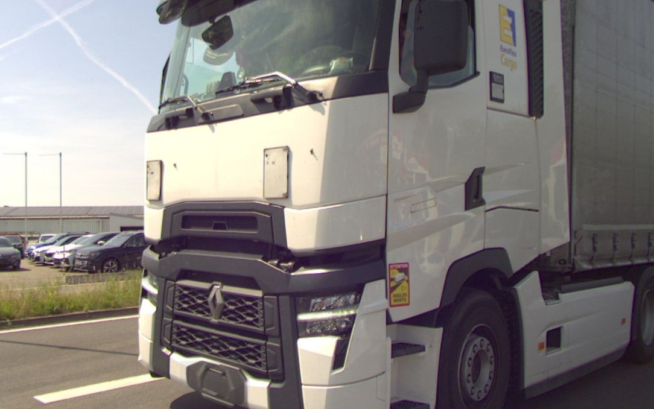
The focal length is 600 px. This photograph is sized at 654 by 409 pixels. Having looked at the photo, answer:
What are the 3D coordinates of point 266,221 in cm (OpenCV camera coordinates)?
(-39, 10, 379)

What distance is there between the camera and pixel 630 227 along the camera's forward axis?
21.1 ft

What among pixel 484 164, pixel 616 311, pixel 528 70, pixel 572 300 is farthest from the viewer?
pixel 616 311

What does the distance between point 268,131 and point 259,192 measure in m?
0.38

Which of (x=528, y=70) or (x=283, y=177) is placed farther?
(x=528, y=70)

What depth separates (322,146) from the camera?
3501mm

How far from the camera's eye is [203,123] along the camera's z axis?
4216mm

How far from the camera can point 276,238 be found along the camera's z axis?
12.1 feet

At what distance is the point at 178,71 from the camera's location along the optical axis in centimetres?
494

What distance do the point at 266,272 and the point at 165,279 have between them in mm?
1173

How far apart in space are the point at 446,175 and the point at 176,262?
6.48 ft

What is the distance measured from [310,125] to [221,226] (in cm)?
107

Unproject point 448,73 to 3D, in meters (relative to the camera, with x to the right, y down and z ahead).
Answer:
(0.83, -0.88, 4.41)

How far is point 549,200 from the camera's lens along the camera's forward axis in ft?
16.7

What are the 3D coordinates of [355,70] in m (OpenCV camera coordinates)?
(0.15, -0.73, 3.49)

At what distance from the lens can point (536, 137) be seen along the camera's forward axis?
4.96 m

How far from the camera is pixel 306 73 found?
12.3 feet

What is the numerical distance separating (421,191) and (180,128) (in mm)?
1829

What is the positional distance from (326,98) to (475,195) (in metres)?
1.24

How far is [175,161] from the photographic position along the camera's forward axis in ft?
14.5

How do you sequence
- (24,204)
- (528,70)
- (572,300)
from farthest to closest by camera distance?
(24,204) → (572,300) → (528,70)

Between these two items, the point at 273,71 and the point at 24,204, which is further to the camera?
the point at 24,204

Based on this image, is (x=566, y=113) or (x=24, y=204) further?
(x=24, y=204)
